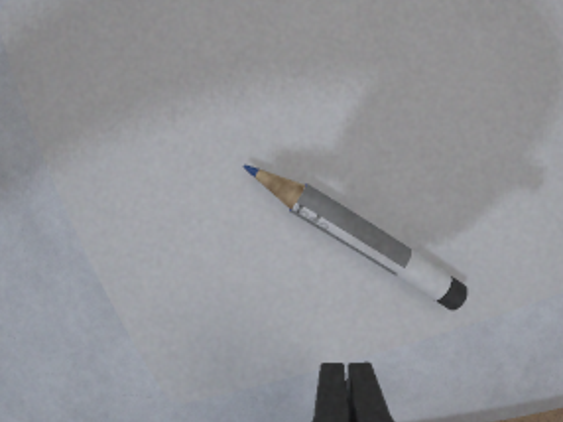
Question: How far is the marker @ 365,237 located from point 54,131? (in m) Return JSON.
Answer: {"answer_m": 0.158}

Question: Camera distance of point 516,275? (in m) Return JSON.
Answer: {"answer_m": 0.193}

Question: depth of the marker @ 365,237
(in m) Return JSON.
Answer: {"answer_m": 0.178}

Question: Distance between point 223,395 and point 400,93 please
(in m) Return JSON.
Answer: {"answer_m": 0.183}

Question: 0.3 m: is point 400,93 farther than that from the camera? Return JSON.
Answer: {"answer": false}

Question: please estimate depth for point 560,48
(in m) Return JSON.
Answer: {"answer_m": 0.163}

